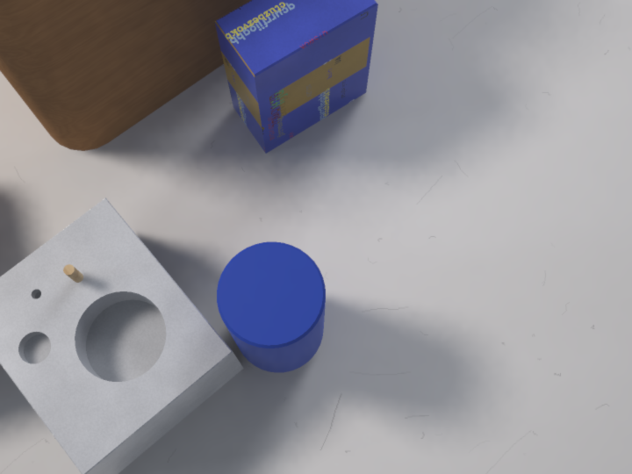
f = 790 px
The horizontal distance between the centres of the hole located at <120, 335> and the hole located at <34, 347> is 38mm.
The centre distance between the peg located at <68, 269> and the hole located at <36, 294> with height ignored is 20mm.
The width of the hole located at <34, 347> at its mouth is 15mm.
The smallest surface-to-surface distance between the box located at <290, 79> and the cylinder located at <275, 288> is 75mm.
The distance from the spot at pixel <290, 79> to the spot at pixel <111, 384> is 164mm.
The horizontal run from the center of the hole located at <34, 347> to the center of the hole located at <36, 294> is 25mm.
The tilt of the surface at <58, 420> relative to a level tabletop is 0°.
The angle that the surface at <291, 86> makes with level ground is 90°.
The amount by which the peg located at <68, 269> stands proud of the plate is 14mm.
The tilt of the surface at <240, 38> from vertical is 90°.
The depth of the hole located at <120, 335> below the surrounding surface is 18mm.
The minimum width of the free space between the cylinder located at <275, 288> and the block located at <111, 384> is 4mm.
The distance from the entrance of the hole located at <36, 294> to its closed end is 5mm.
